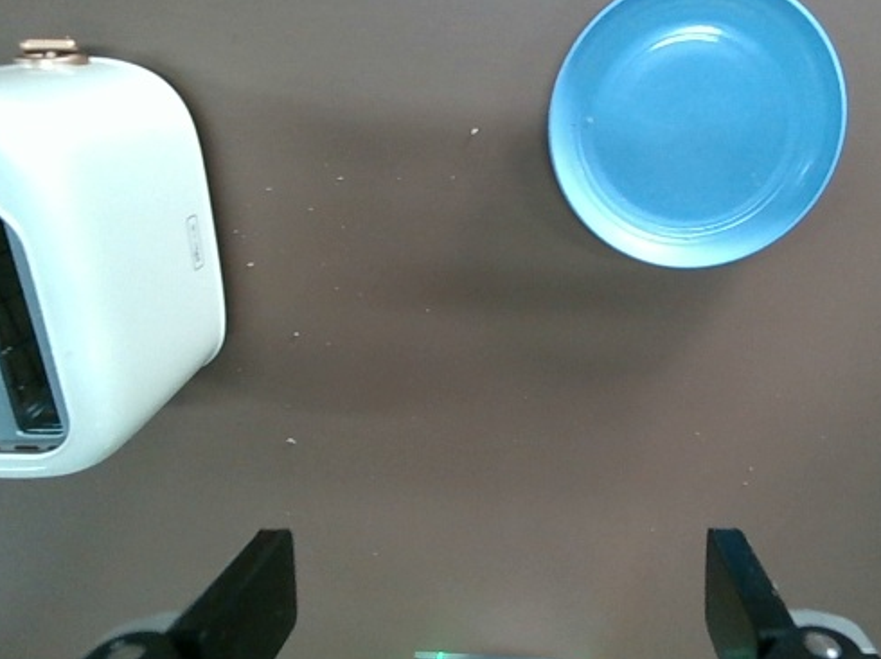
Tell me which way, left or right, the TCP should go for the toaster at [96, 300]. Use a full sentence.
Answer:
Relative to my fingers, the toaster at [96, 300] is on my left.
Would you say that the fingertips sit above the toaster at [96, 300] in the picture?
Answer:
No.
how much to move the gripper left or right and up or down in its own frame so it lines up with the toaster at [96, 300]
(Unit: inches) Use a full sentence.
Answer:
The in-plane displacement from the gripper axis to the toaster at [96, 300] amounts to 9.2 inches left and 1.3 inches up.
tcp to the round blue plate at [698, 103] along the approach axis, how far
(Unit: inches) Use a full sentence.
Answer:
The forward offset of the round blue plate at [698, 103] from the gripper's fingertips along the gripper's pointing direction is 12.9 inches.
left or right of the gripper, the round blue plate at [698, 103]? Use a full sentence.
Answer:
Relative to my fingers, the round blue plate at [698, 103] is on my right.
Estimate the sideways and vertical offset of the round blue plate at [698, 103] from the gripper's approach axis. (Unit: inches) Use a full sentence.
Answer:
Aligning the claw with the round blue plate at [698, 103] in the tool frame takes 4.5 inches right and 6.1 inches up.
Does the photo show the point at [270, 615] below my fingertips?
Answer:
Yes.
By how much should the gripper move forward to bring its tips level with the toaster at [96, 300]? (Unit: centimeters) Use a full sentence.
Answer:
The forward offset of the toaster at [96, 300] from the gripper's fingertips along the gripper's pointing direction is 21.1 centimeters.
